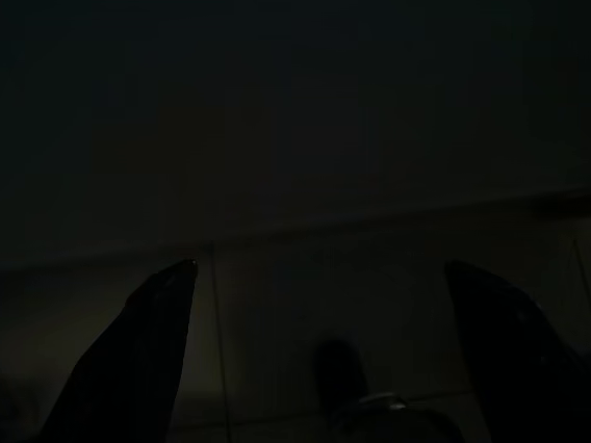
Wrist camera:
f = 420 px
- dist the surface at (569,255) to the surface at (237,372) (centimeters)? Tell me briefly.
- About 55.4 cm.
- please estimate depth for the surface at (221,260)
Give it in centimeters. Tell me briefly.
- The camera is 65.8 cm from the surface at (221,260).
- Looking at this photo, what's the depth of the surface at (230,411) (centimeters)? Tell me briefly.
- Close to 60.4 cm.
- How far off is the surface at (221,260) from the surface at (236,421) (centimeters)? Tell me briefly.
- They're about 23.8 cm apart.
- How far is the surface at (226,343) from where the picture was taken (centimeters)? Tell me briefly.
- Approximately 62.7 cm.
- Give me the depth of the surface at (581,307). Give it in centimeters. Tell me briefly.
- It's about 65.3 cm away.
